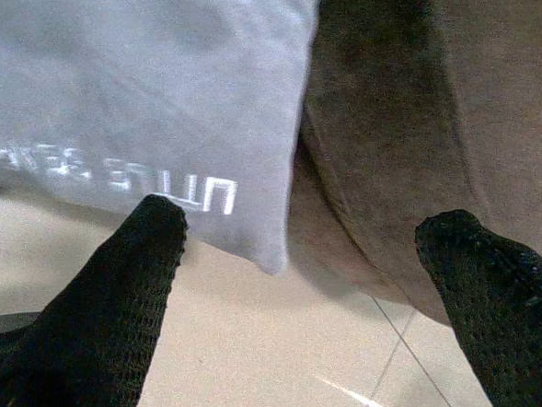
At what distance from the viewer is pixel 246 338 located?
57.9 cm

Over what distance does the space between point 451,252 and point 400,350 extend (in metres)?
0.836

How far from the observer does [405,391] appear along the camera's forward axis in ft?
2.724

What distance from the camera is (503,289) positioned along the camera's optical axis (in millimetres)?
70

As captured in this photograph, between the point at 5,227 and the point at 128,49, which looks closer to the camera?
the point at 128,49

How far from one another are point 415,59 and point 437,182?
0.299ft

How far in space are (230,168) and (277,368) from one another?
1.650 feet

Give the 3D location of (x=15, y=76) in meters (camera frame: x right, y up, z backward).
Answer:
(-0.138, 0.068, -0.199)

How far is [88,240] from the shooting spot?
17.40 inches

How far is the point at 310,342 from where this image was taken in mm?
666

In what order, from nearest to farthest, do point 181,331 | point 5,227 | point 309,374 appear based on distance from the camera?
point 5,227 < point 181,331 < point 309,374

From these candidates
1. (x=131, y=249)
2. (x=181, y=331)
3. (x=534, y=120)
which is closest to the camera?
(x=131, y=249)

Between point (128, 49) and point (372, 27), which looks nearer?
point (128, 49)

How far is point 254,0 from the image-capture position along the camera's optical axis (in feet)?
0.642

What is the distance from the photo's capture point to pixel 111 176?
8.72 inches

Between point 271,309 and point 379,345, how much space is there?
31.3cm

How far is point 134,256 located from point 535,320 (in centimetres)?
7.3

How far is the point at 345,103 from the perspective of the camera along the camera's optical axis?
294mm

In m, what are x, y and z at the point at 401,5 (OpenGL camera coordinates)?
(0.081, 0.123, -0.229)

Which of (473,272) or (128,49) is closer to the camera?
(473,272)

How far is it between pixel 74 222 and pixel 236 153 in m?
0.308

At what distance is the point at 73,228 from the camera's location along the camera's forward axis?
43.3 cm

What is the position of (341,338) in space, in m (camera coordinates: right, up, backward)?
(0.137, -0.262, -0.716)
